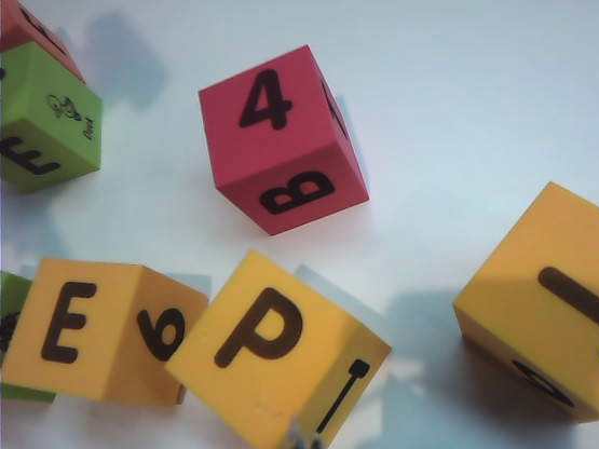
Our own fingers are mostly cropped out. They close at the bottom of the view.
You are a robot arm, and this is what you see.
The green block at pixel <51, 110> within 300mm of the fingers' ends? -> Yes
